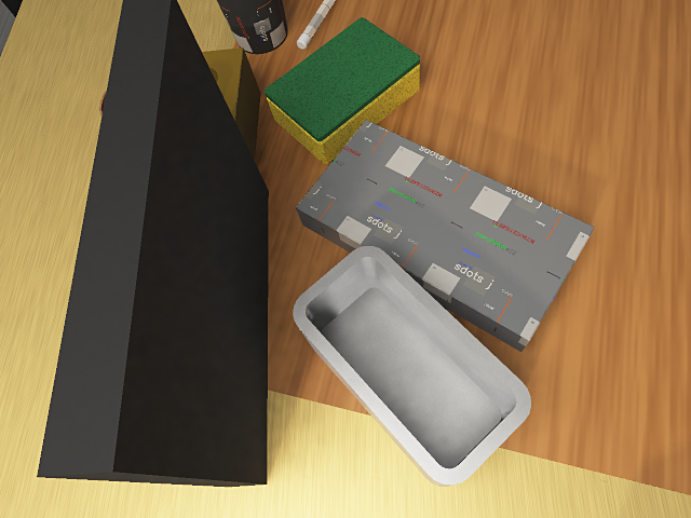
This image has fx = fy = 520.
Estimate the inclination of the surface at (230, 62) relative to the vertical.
90 degrees
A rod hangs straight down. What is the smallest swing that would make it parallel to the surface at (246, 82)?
0 degrees
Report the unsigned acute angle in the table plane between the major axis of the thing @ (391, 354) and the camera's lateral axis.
49 degrees
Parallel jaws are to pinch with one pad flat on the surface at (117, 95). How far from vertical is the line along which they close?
0 degrees
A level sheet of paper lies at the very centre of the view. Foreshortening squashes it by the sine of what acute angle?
64 degrees
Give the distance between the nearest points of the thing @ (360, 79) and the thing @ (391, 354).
100 mm
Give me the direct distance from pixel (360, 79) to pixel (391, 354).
197 mm
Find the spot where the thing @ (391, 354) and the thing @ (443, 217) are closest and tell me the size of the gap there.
6 mm
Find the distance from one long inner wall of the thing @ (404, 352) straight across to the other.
50 mm
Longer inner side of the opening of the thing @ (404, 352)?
110 mm
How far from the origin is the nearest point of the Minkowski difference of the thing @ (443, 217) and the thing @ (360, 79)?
6 mm
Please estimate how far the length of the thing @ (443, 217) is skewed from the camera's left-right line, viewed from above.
35 degrees
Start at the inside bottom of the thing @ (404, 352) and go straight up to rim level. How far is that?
47 mm
